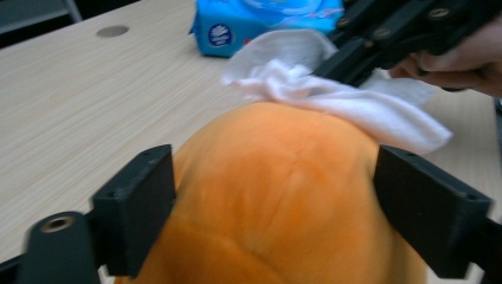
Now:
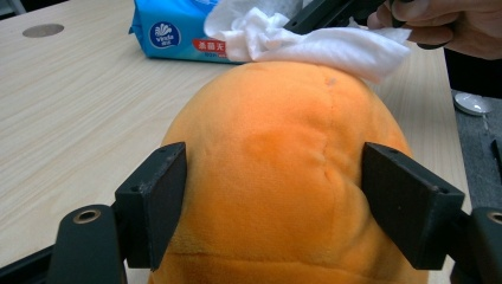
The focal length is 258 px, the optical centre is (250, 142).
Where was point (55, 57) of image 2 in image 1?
[124, 54]
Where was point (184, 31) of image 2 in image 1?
[238, 32]
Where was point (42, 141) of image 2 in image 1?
[123, 123]
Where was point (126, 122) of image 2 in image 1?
[189, 110]
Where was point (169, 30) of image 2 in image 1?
[225, 31]
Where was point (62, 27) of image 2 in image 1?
[127, 28]
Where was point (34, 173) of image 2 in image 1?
[121, 147]
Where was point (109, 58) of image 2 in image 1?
[169, 55]
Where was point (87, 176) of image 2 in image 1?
hidden
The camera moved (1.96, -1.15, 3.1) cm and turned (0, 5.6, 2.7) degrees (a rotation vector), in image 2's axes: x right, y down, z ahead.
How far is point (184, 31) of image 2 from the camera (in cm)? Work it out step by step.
Same point in image 1: (238, 32)
Lens distortion: small
Corrected for the turn = (238, 32) rotated by (0, -5.6, -2.7) degrees = (207, 32)
Parallax in x = 207 - 184 = 23 px
Pixels from centre = 207 - 250 = -43 px
Depth = (focal length · move right - pixels from centre · move ahead) / parallax = (258 · 1.96 - (-43) · 3.1) / 23 = (505.68 - (-133.3)) / 23 = 638.98 / 23 = 27.8 cm
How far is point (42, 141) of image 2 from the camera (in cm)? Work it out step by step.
Same point in image 1: (123, 123)
Lens distortion: small
Corrected for the turn = (123, 123) rotated by (0, -5.6, -2.7) degrees = (89, 129)
Parallax in x = 89 - 42 = 47 px
Pixels from centre = 89 - 250 = -161 px
Depth = (focal length · move right - pixels from centre · move ahead) / parallax = (258 · 1.96 - (-161) · 3.1) / 47 = (505.68 - (-499.1)) / 47 = 1004.78 / 47 = 21.4 cm
